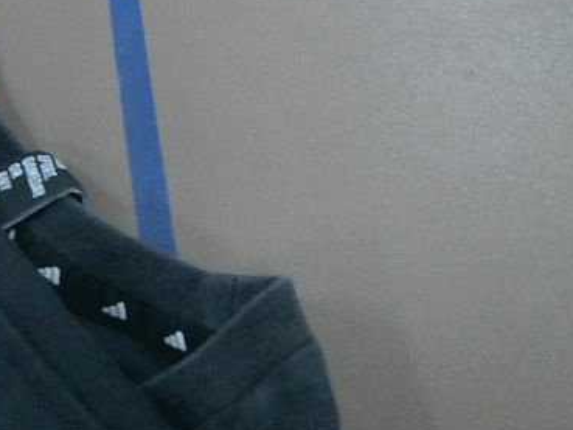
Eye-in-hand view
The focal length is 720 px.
- Can you tell me whether point <65, 314> or point <270, 112> is closer to the camera?
- Point <65, 314>.
- Please report the distance between the lens and point <361, 301>. Measure in inches.
- 7.1 inches.
- How long would a straight line from point <65, 314> to point <227, 222> be? Measure in inches.
- 1.9 inches.
- Point <201, 353> is how far from the camera? Measure in inches.
- 6.8 inches.
- So how far is point <497, 148> from point <361, 301>? Measure in inches.
- 2.1 inches.
